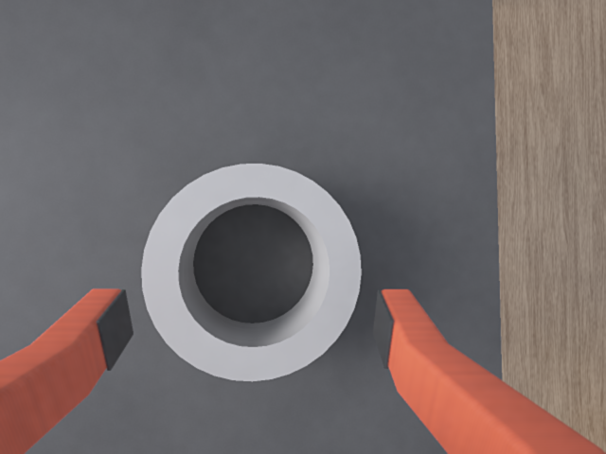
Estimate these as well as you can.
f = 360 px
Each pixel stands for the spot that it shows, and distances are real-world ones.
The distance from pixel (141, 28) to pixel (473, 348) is 30.3 cm.
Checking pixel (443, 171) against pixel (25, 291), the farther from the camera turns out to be pixel (443, 171).
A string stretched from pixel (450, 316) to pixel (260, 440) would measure 15.0 cm.
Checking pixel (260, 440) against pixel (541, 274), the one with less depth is pixel (260, 440).
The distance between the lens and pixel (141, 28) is 22.0 cm.
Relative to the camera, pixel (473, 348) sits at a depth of 25.0 cm.
